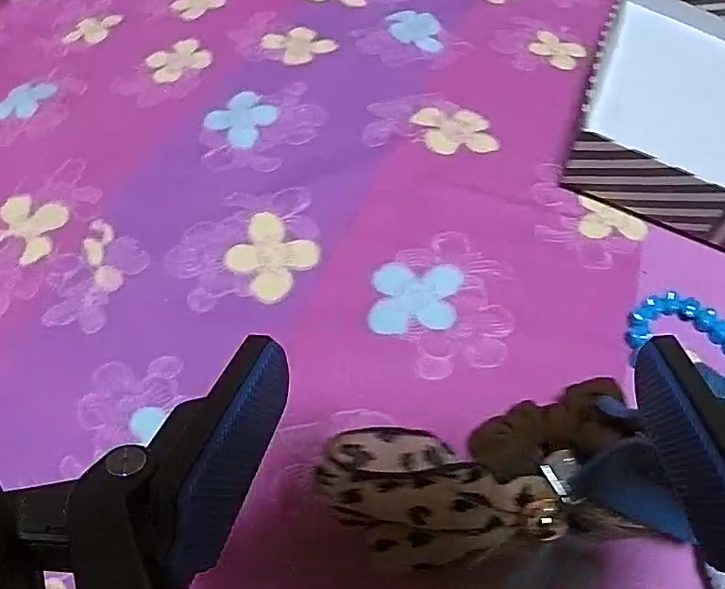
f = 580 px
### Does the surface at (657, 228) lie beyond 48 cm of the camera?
no

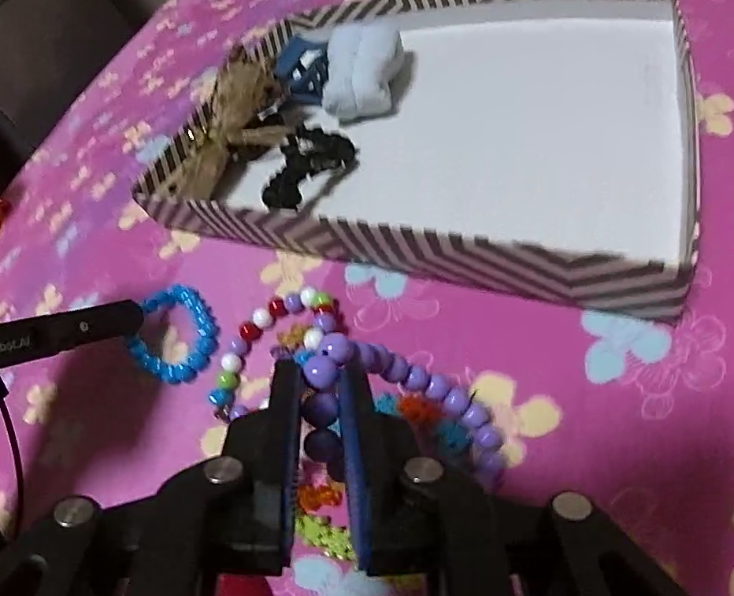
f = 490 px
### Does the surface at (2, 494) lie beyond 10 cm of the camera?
yes

